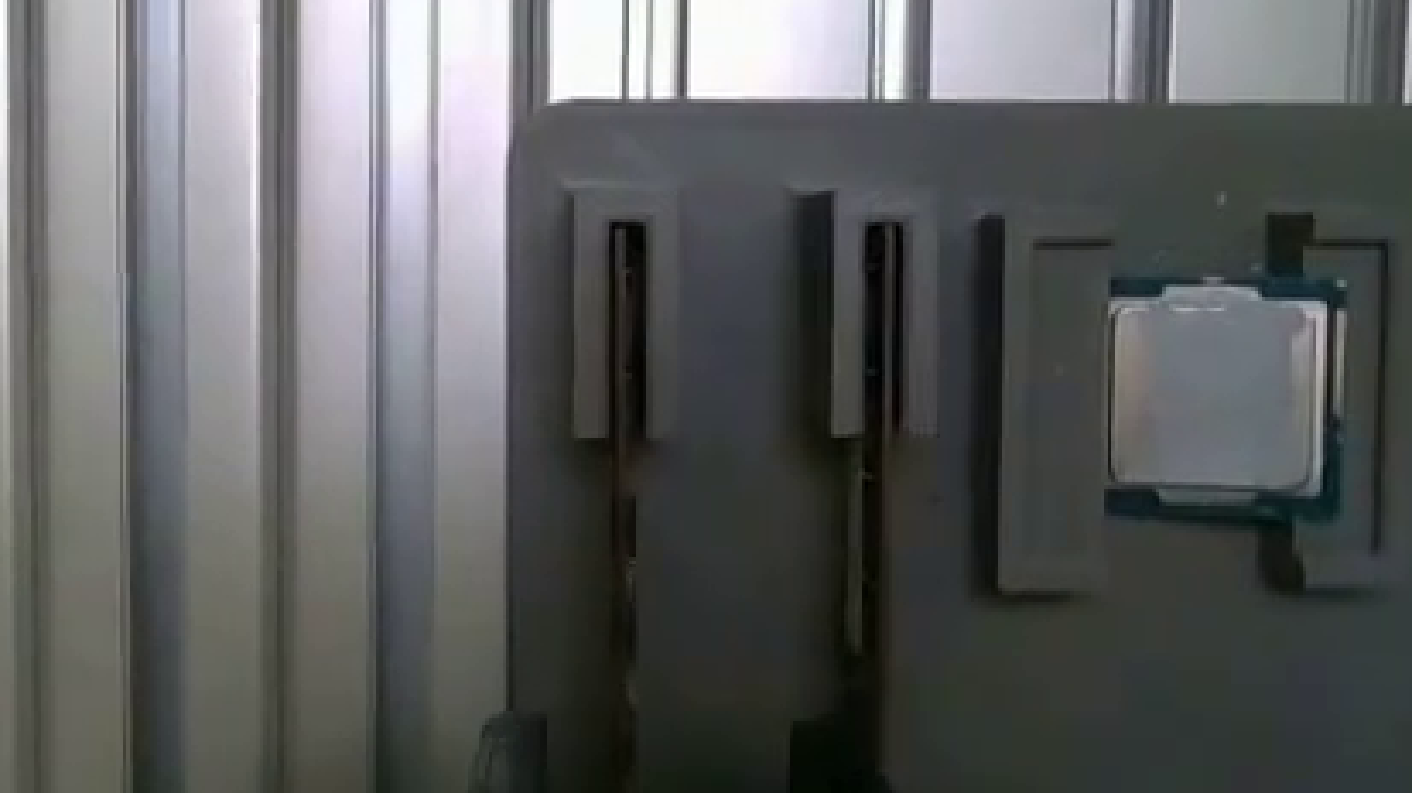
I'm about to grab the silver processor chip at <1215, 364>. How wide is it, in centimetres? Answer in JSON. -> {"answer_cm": 3.1}
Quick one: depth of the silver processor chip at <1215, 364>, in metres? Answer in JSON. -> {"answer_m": 0.202}
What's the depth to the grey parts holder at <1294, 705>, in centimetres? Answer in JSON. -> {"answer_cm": 21.4}
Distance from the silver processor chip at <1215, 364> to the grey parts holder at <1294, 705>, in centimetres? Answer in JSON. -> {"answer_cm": 5.9}
